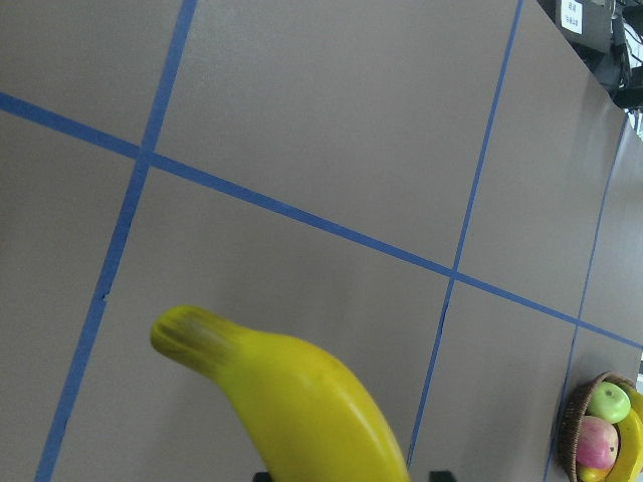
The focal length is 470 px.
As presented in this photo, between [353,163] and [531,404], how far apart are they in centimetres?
53.9

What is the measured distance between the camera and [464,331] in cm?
60.6

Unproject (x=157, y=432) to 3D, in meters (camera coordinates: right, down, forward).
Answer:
(-0.126, 0.145, 0.356)

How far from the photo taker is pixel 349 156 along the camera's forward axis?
450mm

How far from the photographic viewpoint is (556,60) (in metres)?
0.686

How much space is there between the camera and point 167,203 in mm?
343

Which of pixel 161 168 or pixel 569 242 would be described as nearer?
pixel 161 168

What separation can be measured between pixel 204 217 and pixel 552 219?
0.580 m

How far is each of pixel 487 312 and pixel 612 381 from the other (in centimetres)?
41.8

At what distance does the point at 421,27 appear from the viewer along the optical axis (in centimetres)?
49.6

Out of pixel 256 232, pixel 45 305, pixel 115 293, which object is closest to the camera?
pixel 45 305

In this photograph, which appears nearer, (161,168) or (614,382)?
(161,168)

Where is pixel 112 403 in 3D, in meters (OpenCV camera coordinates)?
(-0.149, 0.114, 0.332)

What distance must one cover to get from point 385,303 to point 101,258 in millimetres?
292

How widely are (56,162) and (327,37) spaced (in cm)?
25.1

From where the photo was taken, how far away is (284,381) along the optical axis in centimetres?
13.0

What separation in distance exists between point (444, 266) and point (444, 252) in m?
0.017

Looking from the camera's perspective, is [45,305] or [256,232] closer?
[45,305]

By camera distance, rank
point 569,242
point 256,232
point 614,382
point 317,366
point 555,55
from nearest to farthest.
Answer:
point 317,366 → point 256,232 → point 555,55 → point 569,242 → point 614,382

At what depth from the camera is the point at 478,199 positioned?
1.953 feet

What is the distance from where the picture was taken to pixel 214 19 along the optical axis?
0.352 metres

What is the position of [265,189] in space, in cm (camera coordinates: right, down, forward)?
(-4.7, -4.6, 39.6)

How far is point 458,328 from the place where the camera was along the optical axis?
59.5 cm
